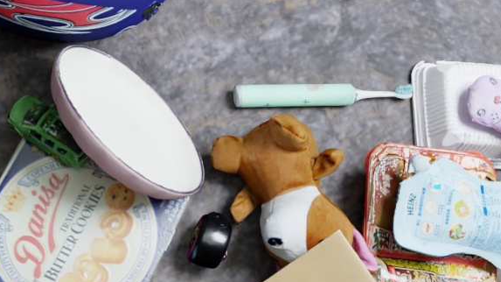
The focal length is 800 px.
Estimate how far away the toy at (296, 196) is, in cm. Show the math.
Edge pixels: (214, 141), (376, 269)
True size across the view ≈ 22.3 cm
Size in the image = sqrt((376 - 214)^2 + (269 - 141)^2) = 206 px
Depth = focal length * true size / size in the image = 800 * 22.3 / 206 = 86.6 cm
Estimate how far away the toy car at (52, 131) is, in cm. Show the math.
Edge pixels: (15, 102), (87, 162)
True size across the view ≈ 9.4 cm
Size in the image = sqrt((87 - 15)^2 + (162 - 102)^2) = 94 px
Depth = focal length * true size / size in the image = 800 * 9.4 / 94 = 80.0 cm
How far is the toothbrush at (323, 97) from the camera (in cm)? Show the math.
Edge pixels: (232, 95), (412, 95)
True size across the view ≈ 21.3 cm
Size in the image = 412 - 232 = 180 px
Depth = focal length * true size / size in the image = 800 * 21.3 / 180 = 94.7 cm
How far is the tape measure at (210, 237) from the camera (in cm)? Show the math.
Edge pixels: (219, 212), (202, 267)
True size across the view ≈ 6.2 cm
Size in the image = sqrt((219 - 202)^2 + (267 - 212)^2) = 58 px
Depth = focal length * true size / size in the image = 800 * 6.2 / 58 = 85.5 cm
